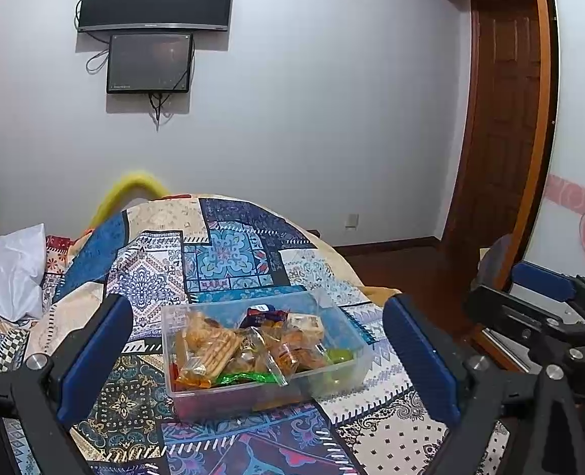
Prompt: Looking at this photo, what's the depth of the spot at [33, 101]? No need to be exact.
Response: About 39 in from the camera.

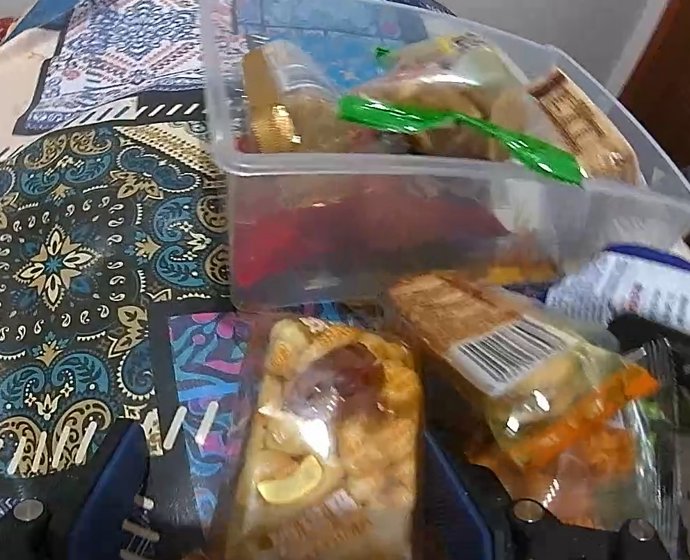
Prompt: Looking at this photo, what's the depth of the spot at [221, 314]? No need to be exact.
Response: About 6 in from the camera.

